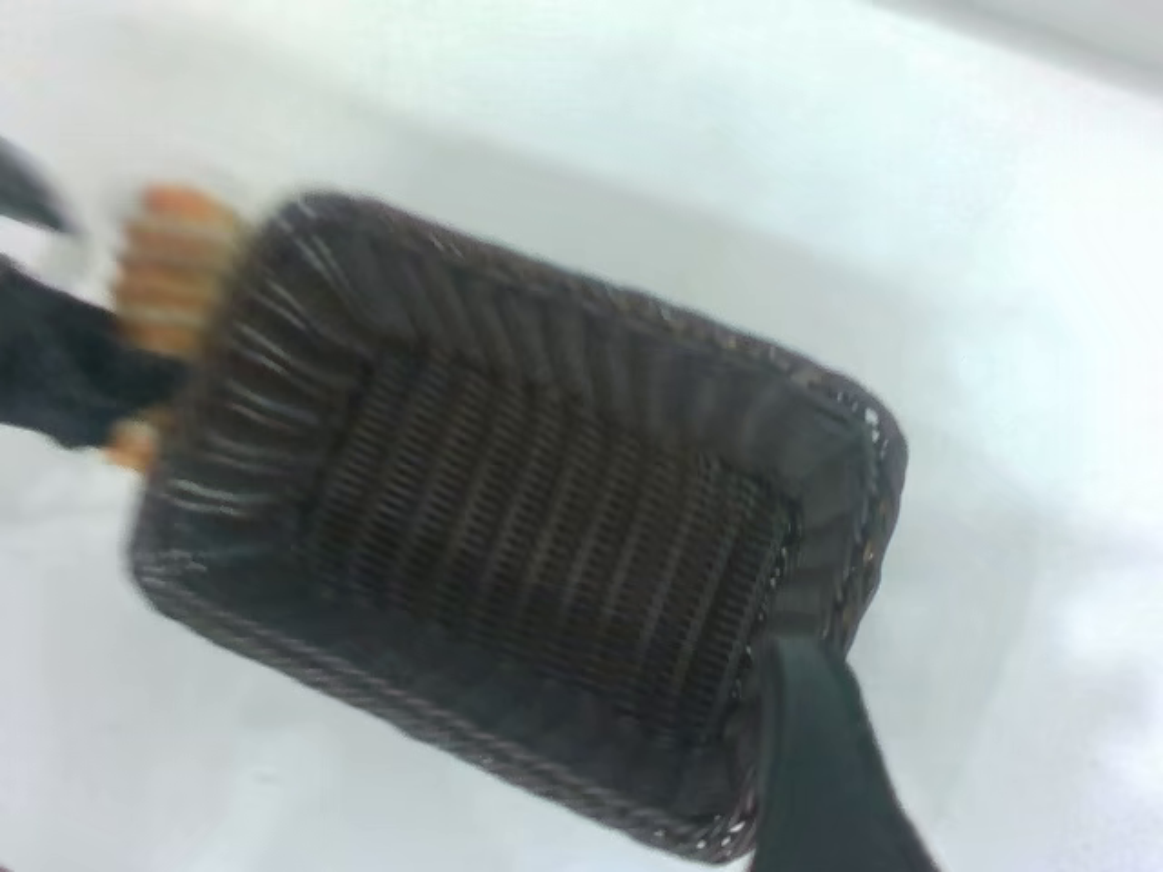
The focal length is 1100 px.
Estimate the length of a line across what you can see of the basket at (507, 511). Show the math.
Physical span ≈ 19.0 cm
Edge pixels: (415, 737), (619, 287)
Span in pixels = √((619 − 415)² + (737 − 287)²) = 494 px
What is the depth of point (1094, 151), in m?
0.51
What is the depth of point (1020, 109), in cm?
51.9
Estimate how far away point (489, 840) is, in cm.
52.7
